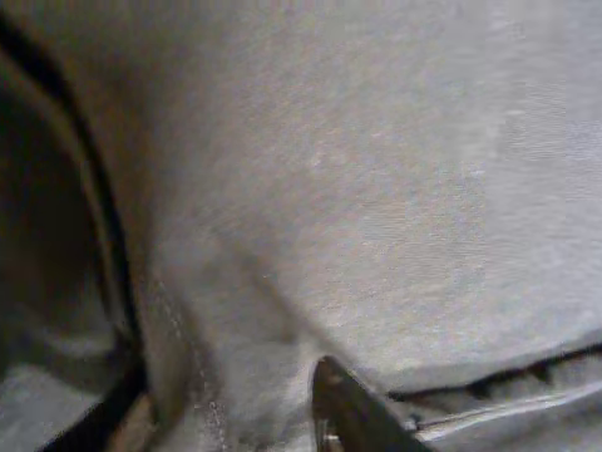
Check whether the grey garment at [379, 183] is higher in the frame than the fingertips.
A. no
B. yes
B
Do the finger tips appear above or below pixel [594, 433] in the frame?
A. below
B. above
B
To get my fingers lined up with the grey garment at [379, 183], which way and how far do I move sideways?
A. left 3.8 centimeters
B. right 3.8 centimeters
B
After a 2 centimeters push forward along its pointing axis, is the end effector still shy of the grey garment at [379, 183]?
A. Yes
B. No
A
